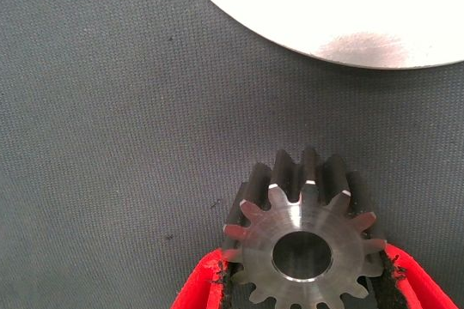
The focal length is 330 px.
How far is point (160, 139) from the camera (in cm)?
10.1
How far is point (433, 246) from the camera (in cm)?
10.7
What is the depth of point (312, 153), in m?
0.095
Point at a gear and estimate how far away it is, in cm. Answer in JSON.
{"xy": [303, 252], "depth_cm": 8.5}
